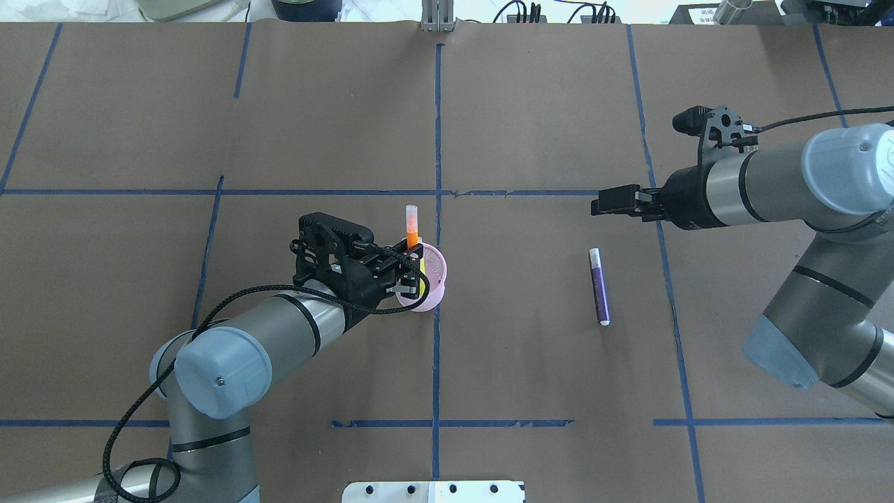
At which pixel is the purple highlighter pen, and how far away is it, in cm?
(598, 279), 83.3 cm
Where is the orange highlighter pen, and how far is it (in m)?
(412, 229), 0.667 m
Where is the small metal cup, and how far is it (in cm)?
(728, 12), 107.6 cm
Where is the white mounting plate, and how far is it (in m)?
(355, 491), 0.711 m
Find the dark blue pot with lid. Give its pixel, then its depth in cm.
(287, 10), 110.9 cm
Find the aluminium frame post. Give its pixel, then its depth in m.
(436, 15), 0.995 m
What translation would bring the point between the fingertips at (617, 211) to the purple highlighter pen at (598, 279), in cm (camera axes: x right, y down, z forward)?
1.2, 10.5, 13.1
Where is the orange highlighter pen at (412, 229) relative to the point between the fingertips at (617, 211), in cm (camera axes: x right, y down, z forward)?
-29.3, 2.8, -3.5
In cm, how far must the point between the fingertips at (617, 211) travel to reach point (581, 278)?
17.7
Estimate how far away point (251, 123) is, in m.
0.943
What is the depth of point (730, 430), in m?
0.759
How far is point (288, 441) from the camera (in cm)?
74.3
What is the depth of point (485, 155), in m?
0.929
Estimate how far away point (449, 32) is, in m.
1.024
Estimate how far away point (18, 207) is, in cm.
87.5
